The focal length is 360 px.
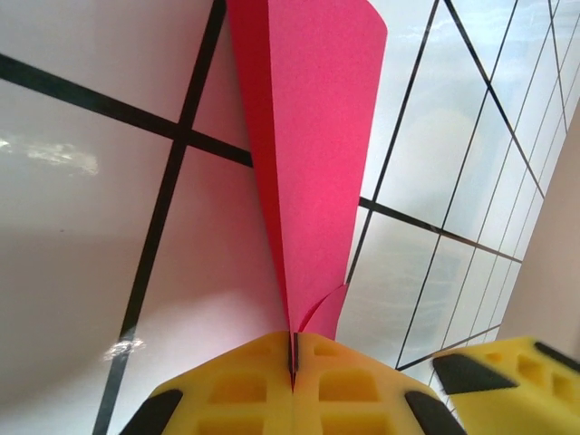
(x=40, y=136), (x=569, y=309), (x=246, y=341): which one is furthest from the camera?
(x=569, y=309)

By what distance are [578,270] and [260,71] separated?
66.4cm

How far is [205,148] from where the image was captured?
0.302 ft

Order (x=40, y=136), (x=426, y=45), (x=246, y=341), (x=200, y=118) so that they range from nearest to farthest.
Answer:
1. (x=40, y=136)
2. (x=200, y=118)
3. (x=246, y=341)
4. (x=426, y=45)

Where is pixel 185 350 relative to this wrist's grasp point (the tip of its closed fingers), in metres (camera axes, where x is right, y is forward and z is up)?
(-0.032, 0.011, -0.004)

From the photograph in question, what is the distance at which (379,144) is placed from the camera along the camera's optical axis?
0.500 ft

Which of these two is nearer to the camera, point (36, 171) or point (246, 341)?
point (36, 171)

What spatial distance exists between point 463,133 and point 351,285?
5.00 inches

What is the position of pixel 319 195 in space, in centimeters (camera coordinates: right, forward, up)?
(1.1, 12.4, 0.8)

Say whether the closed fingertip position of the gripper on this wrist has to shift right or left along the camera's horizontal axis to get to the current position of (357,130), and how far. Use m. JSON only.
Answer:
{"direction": "right", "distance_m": 0.024}

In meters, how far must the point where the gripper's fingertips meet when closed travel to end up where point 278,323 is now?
0.040

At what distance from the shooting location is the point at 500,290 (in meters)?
0.461

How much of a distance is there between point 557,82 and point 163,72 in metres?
0.453

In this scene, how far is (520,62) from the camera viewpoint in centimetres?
26.9

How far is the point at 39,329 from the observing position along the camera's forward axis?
0.075 m

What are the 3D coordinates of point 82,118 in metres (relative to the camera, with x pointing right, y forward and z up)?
(-0.041, 0.070, 0.020)

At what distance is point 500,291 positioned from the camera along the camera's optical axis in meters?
0.463

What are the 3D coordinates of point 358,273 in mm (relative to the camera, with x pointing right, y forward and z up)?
(33, 169, -25)

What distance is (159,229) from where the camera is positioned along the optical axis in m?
0.089

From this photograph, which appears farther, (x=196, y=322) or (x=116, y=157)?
(x=196, y=322)

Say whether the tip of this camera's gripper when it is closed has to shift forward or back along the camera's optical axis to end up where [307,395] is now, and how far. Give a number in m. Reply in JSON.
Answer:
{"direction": "back", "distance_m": 0.032}

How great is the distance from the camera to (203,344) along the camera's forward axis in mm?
109

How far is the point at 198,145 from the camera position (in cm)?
9.0

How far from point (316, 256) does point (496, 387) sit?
81 mm

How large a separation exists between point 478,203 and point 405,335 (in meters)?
0.126

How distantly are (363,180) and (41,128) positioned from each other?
0.115 meters
